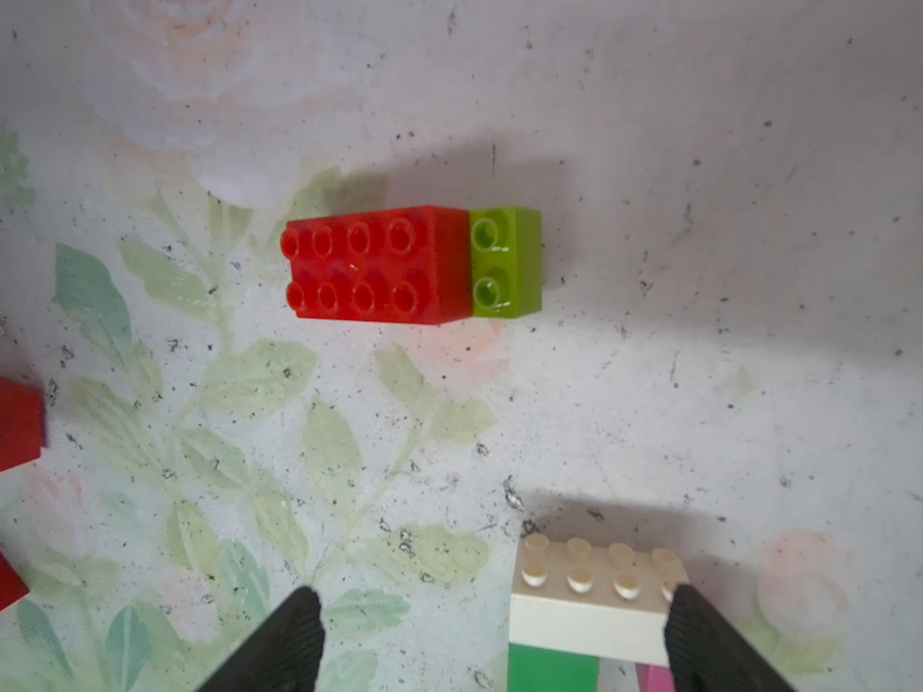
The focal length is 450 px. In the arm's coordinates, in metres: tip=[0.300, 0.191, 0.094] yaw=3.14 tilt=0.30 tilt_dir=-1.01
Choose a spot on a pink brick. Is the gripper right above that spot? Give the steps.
Pink brick: pixel (658, 691)
Going straight down, the gripper lands at: (531, 442)
Offset right in the picture ≈ 0.047 m
Offset up in the picture ≈ -0.068 m
Picture right, in the arm's axes = (cos(yaw), sin(yaw)) = (cos(3.14), sin(3.14)) = (-1.000, 0.002)
Picture up, in the arm's axes = (-sin(yaw), cos(yaw)) = (-0.002, -1.000)
Move = offset right × picture right + offset up × picture up = 0.047 × (-1.000, 0.002) + (-0.068) × (-0.002, -1.000) = (-0.047, 0.068) m
Goal = tip + move = (0.300, 0.191) + (-0.047, 0.068) = (0.253, 0.259) m
Distance to move = √((-0.047)² + 0.068²) = 0.083 m
Lined up (within 0.02 m)? 0.083 ≥ 0.02, so no
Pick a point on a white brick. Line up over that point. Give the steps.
White brick: pixel (592, 597)
Going straight down, the gripper lands at: (531, 442)
Offset right in the picture ≈ 0.024 m
Offset up in the picture ≈ -0.039 m
Picture right, in the arm's axes = (cos(yaw), sin(yaw)) = (cos(3.14), sin(3.14)) = (-1.000, 0.002)
Picture up, in the arm's axes = (-sin(yaw), cos(yaw)) = (-0.002, -1.000)
Move = offset right × picture right + offset up × picture up = 0.024 × (-1.000, 0.002) + (-0.039) × (-0.002, -1.000) = (-0.024, 0.039) m
Goal = tip + move = (0.300, 0.191) + (-0.024, 0.039) = (0.276, 0.230) m
Distance to move = √((-0.024)² + 0.039²) = 0.046 m
Lined up before moving (within 0.02 m)? 0.046 ≥ 0.02, so no
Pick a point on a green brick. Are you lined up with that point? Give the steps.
Green brick: pixel (551, 688)
Going straight down, the gripper lands at: (531, 442)
Offset right in the picture ≈ 0.012 m
Offset up in the picture ≈ -0.073 m
Picture right, in the arm's axes = (cos(yaw), sin(yaw)) = (cos(3.14), sin(3.14)) = (-1.000, 0.002)
Picture up, in the arm's axes = (-sin(yaw), cos(yaw)) = (-0.002, -1.000)
Move = offset right × picture right + offset up × picture up = 0.012 × (-1.000, 0.002) + (-0.073) × (-0.002, -1.000) = (-0.012, 0.073) m
Goal = tip + move = (0.300, 0.191) + (-0.012, 0.073) = (0.288, 0.264) m
Distance to move = √((-0.012)² + 0.073²) = 0.074 m
Lined up (within 0.02 m)? 0.074 ≥ 0.02, so no
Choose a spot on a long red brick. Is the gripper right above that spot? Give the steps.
Long red brick: pixel (377, 264)
Going straight down, the gripper lands at: (531, 442)
Offset right in the picture ≈ -0.046 m
Offset up in the picture ≈ 0.064 m
Picture right, in the arm's axes = (cos(yaw), sin(yaw)) = (cos(3.14), sin(3.14)) = (-1.000, 0.002)
Picture up, in the arm's axes = (-sin(yaw), cos(yaw)) = (-0.002, -1.000)
Move = offset right × picture right + offset up × picture up = -0.046 × (-1.000, 0.002) + 0.064 × (-0.002, -1.000) = (0.046, -0.064) m
Goal = tip + move = (0.300, 0.191) + (0.046, -0.064) = (0.346, 0.127) m
Distance to move = √(0.046² + (-0.064)²) = 0.079 m
Lined up (within 0.02 m)? 0.079 ≥ 0.02, so no
